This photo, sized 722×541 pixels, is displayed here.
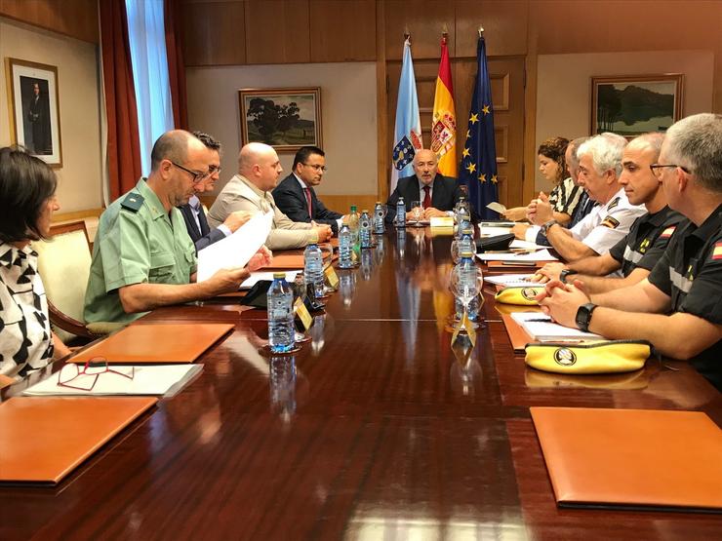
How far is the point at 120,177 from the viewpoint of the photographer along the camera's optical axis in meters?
5.69

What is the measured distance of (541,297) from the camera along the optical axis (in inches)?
83.6

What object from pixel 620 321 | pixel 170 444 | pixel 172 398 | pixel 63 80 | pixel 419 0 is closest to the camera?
pixel 170 444

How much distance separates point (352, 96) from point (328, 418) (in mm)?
6099

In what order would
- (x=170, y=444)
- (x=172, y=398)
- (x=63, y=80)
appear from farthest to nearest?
(x=63, y=80) > (x=172, y=398) > (x=170, y=444)

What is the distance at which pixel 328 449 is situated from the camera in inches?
44.6

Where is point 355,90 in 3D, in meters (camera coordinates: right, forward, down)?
(-0.05, 7.02, -1.80)

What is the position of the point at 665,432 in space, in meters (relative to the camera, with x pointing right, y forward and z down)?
(0.50, 1.15, 0.26)

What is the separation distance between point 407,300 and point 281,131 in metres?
5.04

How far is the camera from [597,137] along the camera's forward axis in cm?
353

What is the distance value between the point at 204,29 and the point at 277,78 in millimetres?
877

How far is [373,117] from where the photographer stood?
7.05 metres

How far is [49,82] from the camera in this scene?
4988mm

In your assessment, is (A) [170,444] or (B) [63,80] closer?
(A) [170,444]

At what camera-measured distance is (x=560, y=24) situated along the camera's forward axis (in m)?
6.86

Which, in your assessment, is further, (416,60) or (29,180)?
(416,60)

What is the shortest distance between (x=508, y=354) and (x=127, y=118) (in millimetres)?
4740

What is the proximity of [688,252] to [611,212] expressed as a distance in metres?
1.49

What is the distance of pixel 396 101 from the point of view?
23.2 ft

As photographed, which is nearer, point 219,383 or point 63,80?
point 219,383

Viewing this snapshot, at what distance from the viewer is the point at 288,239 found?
3781 millimetres

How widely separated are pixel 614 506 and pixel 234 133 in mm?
6664

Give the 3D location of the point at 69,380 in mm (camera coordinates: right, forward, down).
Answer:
(-611, 1477, 231)
